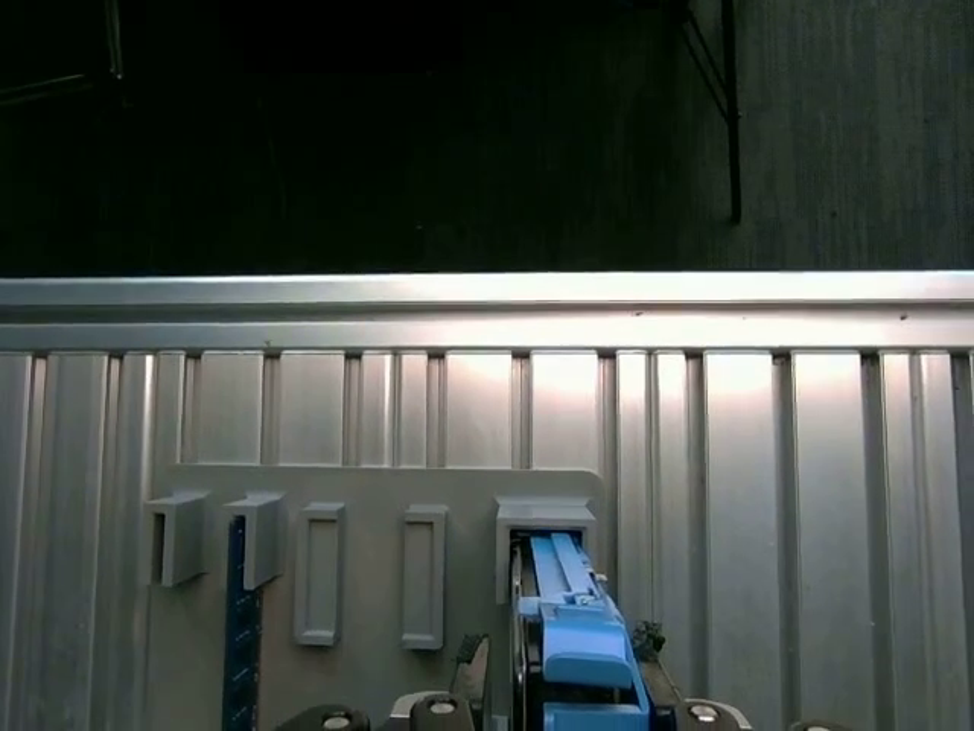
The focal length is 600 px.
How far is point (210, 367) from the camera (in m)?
0.280
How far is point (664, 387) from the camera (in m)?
0.275
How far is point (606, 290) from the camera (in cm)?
27.6
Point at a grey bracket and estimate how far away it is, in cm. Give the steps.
Location: (423, 536)
Endpoints: (421, 649), (425, 506)
Size in the image = √((425 − 421)² + (649 − 506)²) = 143 px
Physical size ≈ 6.1 cm
Distance from the camera = focal length × physical size / size in the image = 600 × 6.1 / 143 = 25.6 cm
